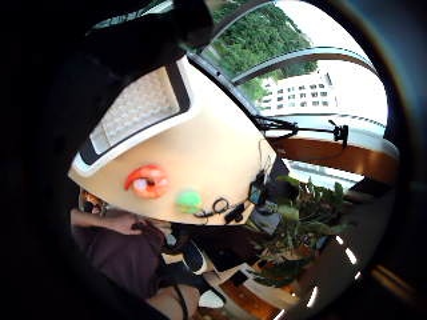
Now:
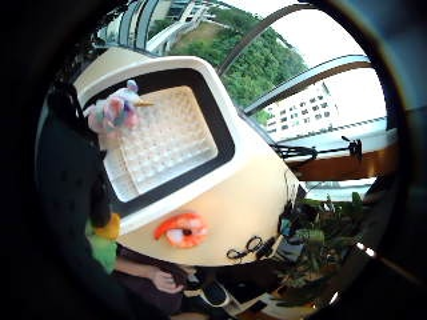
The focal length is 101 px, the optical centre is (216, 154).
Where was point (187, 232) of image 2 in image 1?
[151, 183]
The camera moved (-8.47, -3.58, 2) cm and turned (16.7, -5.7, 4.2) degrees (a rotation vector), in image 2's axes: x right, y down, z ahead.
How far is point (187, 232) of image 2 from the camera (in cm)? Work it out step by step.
Match in image 1: (151, 183)
Lens distortion: too large to triangulate
Depth by eye ≈ 21.1 cm
